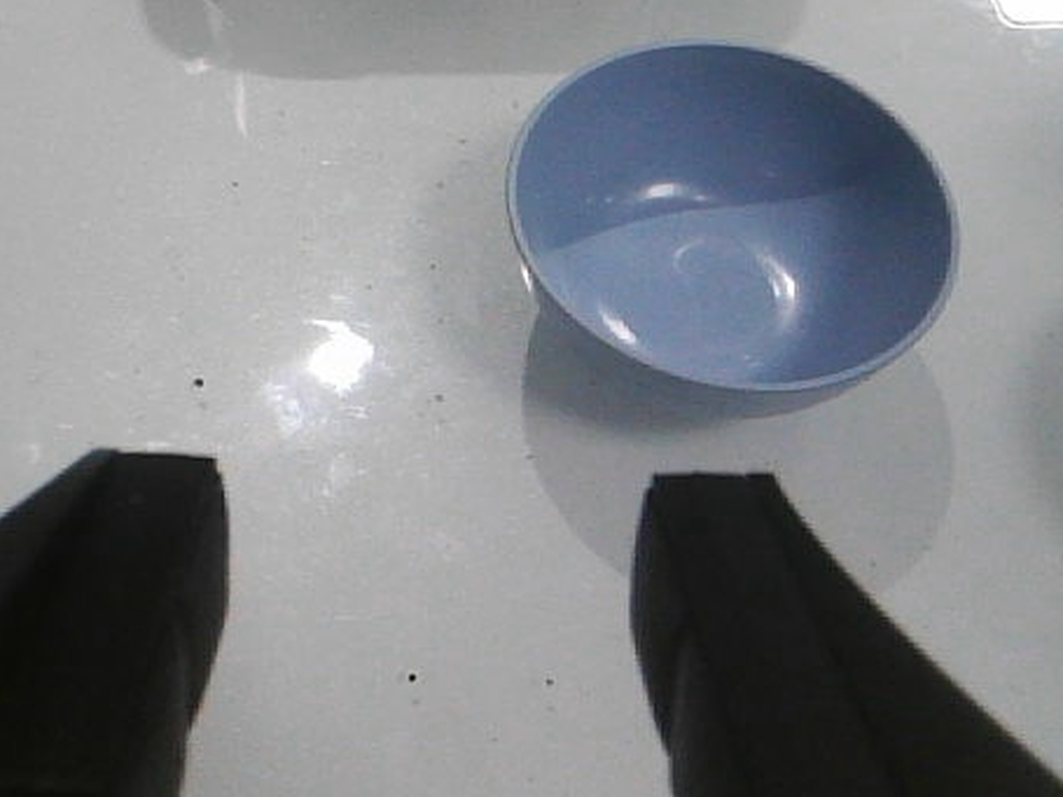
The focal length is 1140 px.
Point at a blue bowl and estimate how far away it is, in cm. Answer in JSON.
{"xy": [727, 227], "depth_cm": 40.3}
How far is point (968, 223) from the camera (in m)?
0.415
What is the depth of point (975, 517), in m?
0.349
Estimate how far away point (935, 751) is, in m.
0.076
